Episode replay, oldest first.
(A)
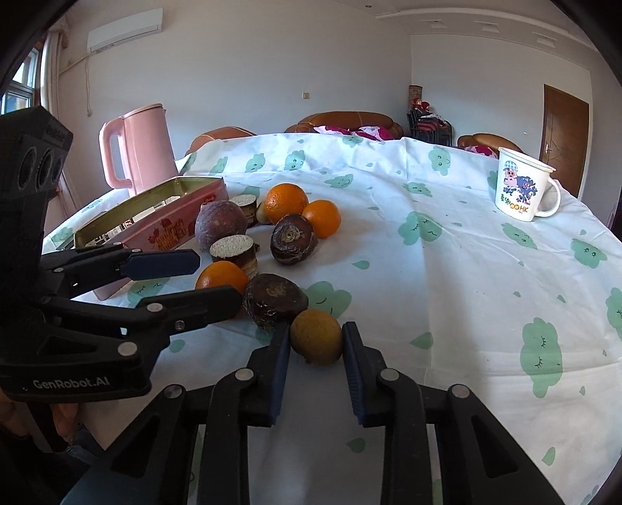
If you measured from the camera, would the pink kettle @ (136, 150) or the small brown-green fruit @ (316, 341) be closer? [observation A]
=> The small brown-green fruit
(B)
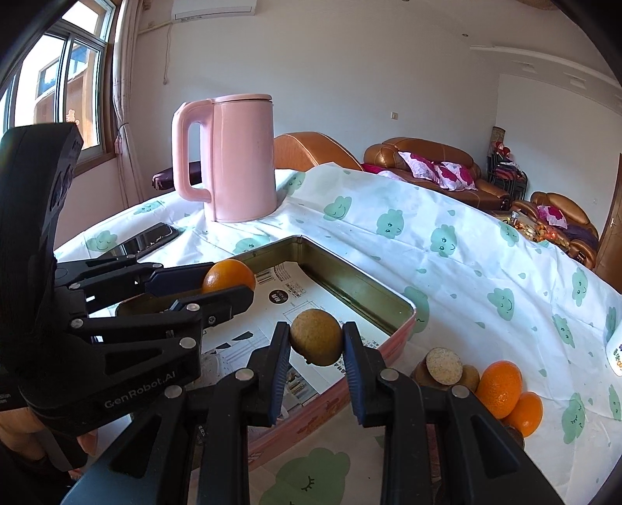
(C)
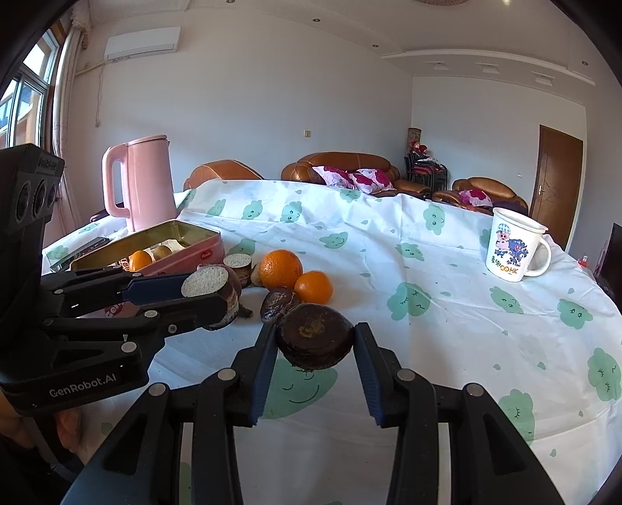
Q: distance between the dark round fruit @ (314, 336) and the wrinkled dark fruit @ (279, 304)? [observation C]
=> 9.2 cm
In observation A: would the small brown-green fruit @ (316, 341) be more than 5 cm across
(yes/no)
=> No
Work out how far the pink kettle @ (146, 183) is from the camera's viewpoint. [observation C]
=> 40.9 cm
